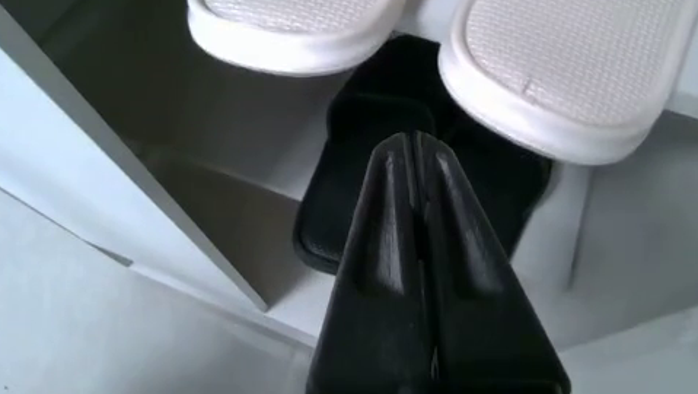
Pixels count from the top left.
How far is the spot at pixel <212, 353> from where the picture was taken, in cm? Digits only. 73.7
How far does the camera sit from the spot at pixel <82, 289>, in cm? Digits only. 79.1
What's the range from the camera to the spot at pixel <165, 387>, in cm? Digits only. 72.7
the depth at the spot at pixel <82, 333>, in cm? Digits only. 76.4
Please report the distance between the lens and the spot at pixel <12, 247>. (in cm) Digits only. 83.1
What is the distance between the camera and the spot at pixel <41, 317>, in cm? Digits only. 77.9
